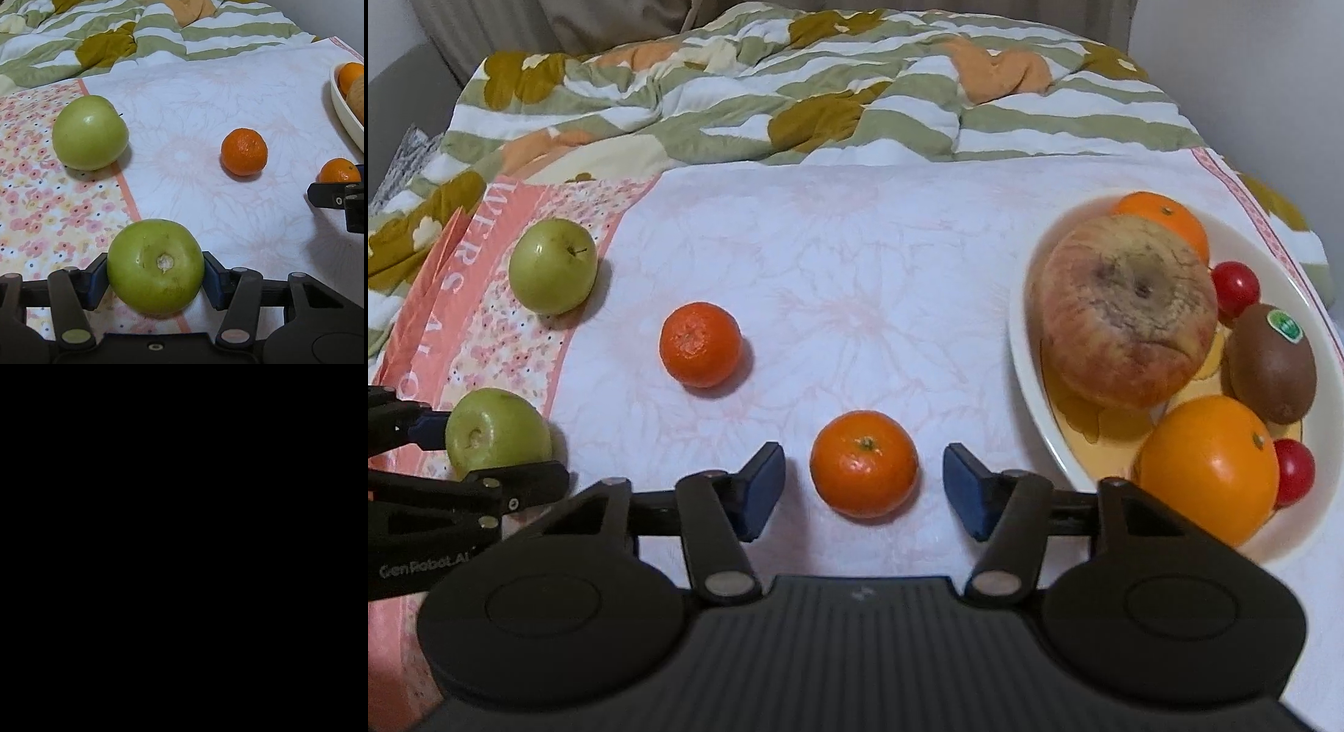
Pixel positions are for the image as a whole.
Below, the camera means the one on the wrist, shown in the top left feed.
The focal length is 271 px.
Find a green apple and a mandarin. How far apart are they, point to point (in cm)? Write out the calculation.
Green apple: pixel (156, 266), depth ≈ 12.2 cm
Mandarin: pixel (244, 152), depth ≈ 18.4 cm
Offset across the image ≈ 9.0 cm
Depth offset = 18.4 - 12.2 = 6.2 cm
Distance = √(offset across the image² + depth offset²) = √(9.0² + 6.2²) = 10.9 cm
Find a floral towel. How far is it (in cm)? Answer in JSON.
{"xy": [39, 177], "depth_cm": 20.1}
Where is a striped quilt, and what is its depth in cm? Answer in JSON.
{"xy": [119, 25], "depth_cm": 65.3}
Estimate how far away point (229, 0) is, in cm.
80.7
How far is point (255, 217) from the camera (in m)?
0.19
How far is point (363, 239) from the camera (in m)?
0.18
